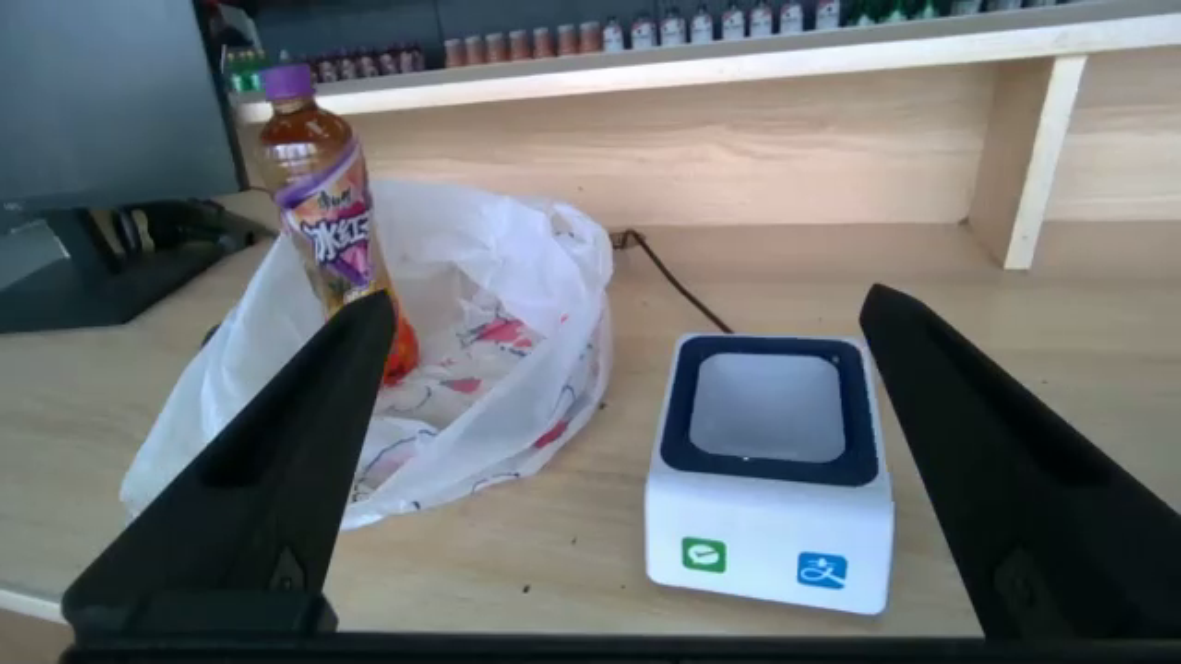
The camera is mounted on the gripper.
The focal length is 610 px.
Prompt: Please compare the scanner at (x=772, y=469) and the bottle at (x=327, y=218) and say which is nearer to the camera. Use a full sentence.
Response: Out of the scanner at (x=772, y=469) and the bottle at (x=327, y=218), closest to the camera is the scanner.

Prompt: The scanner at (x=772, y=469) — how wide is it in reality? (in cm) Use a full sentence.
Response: The physical width of the scanner at (x=772, y=469) comes out to 9.6 centimeters.

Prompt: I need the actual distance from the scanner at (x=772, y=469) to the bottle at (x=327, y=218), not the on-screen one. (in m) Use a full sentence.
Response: The direct distance between the scanner at (x=772, y=469) and the bottle at (x=327, y=218) works out to 0.312 meters.

